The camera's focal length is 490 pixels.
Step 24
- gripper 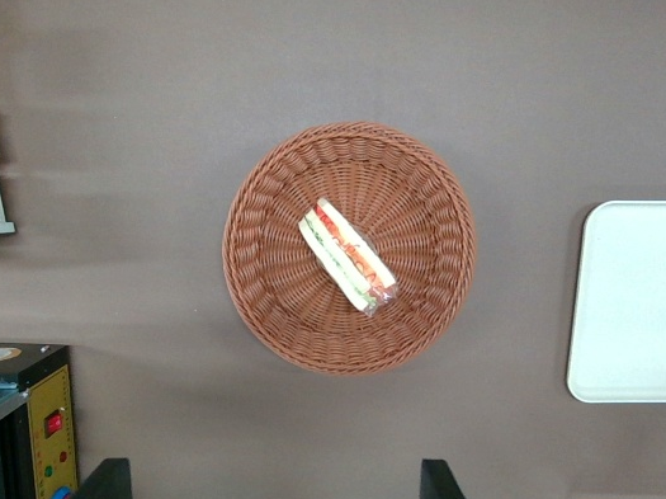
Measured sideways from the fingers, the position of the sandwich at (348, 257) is 5 centimetres to the right.
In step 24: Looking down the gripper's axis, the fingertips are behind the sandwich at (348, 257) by 38 centimetres.
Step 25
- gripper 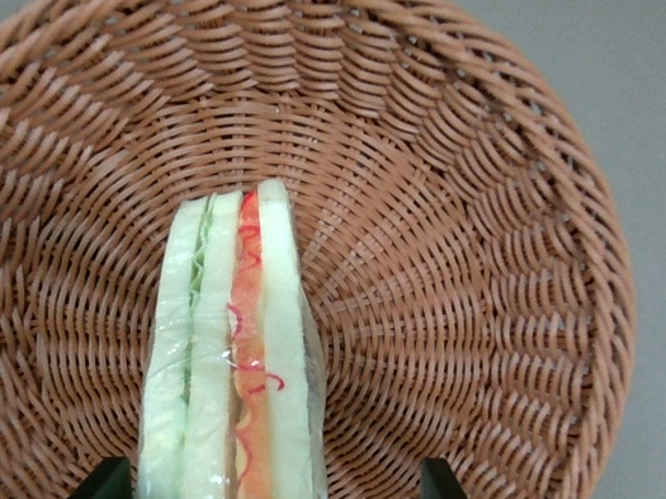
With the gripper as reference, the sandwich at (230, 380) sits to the left.
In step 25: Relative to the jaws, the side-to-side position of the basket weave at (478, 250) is 9 centimetres to the right.
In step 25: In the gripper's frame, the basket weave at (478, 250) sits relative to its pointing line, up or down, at 7 centimetres up.
